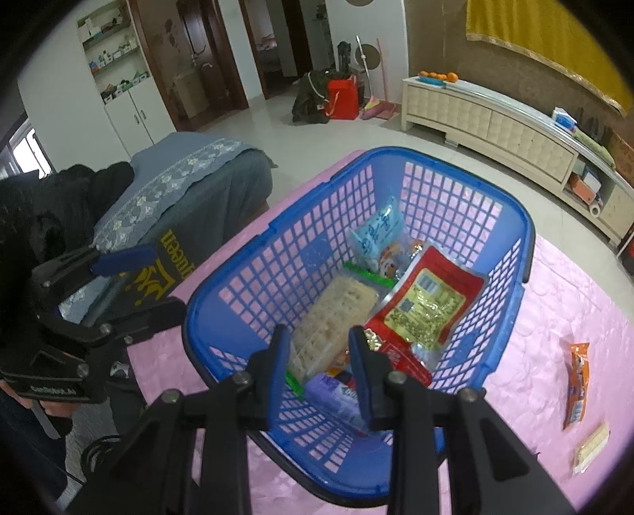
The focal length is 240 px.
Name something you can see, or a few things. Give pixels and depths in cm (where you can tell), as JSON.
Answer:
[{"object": "purple packet", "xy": [336, 395]}, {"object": "light blue packet", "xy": [379, 229], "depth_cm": 24.0}, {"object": "yellow label", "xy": [427, 305], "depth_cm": 21.6}, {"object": "blue plastic basket", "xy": [511, 253], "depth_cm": 15.9}, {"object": "orange snack stick", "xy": [576, 383]}, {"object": "small cracker pack", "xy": [592, 448]}]

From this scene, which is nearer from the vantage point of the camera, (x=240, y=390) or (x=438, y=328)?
(x=240, y=390)

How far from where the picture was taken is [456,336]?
18.5cm

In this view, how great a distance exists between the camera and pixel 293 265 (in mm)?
219

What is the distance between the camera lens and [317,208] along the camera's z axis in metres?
0.21

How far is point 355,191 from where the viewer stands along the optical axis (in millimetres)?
232

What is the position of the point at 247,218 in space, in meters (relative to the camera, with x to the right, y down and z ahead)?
(-0.202, -0.144, 0.657)

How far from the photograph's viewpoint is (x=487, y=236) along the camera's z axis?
8.05 inches

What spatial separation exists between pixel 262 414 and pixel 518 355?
294mm

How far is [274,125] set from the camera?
1741 millimetres

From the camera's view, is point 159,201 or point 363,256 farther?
point 159,201

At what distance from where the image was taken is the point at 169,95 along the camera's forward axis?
7.358ft

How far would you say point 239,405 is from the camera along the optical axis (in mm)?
64

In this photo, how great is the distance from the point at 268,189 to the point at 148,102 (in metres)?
2.09

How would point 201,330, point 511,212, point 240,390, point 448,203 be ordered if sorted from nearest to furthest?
point 240,390 < point 201,330 < point 511,212 < point 448,203

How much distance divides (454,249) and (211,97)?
3.50 metres

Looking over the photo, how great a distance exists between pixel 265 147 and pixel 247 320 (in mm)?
1598

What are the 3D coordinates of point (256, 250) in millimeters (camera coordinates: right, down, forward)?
(-46, -14, 177)
